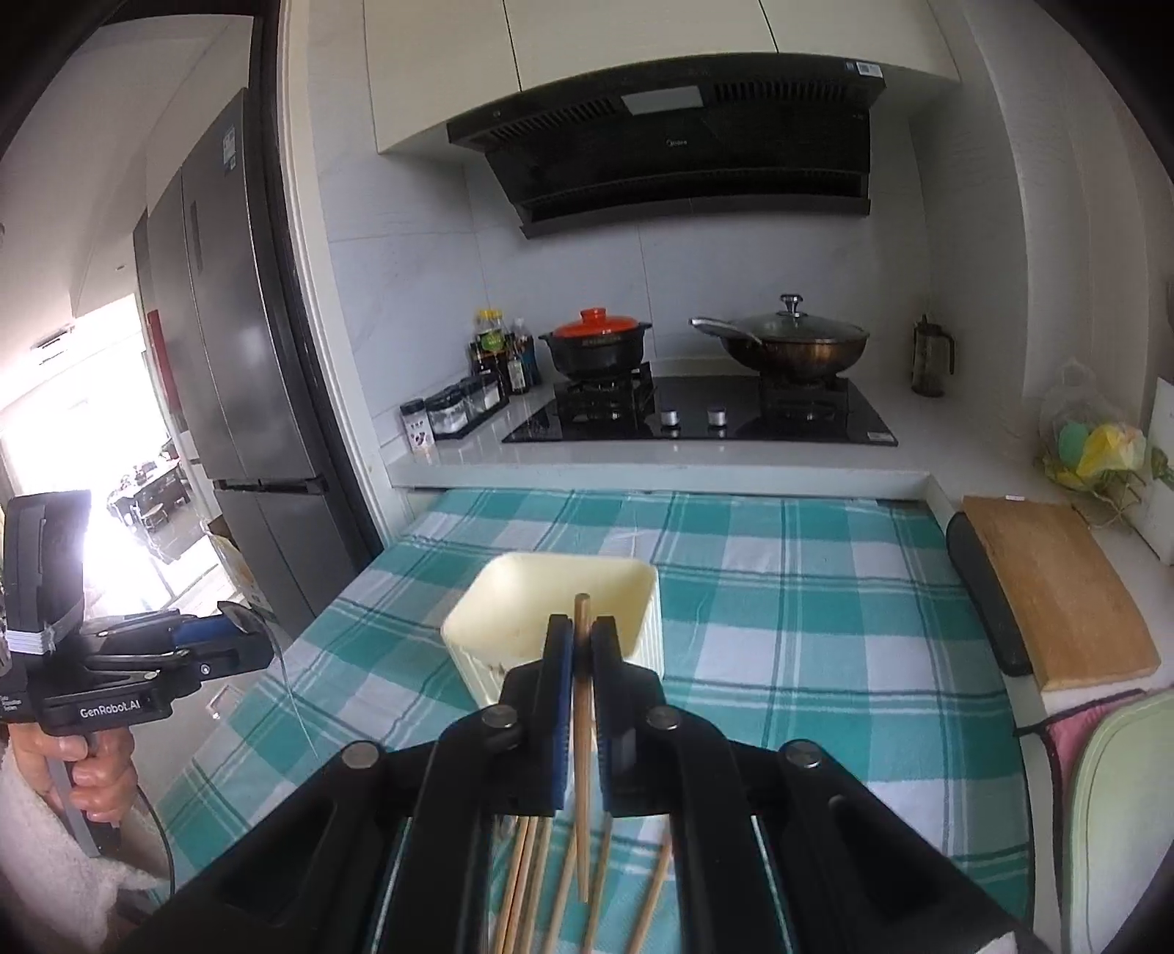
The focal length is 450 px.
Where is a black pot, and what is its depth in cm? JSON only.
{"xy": [613, 352], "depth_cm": 89.2}
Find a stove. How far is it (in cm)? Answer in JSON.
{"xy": [642, 405], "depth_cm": 95.4}
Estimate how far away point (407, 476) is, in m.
0.908
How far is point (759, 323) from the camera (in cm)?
77.0
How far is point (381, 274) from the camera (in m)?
0.836
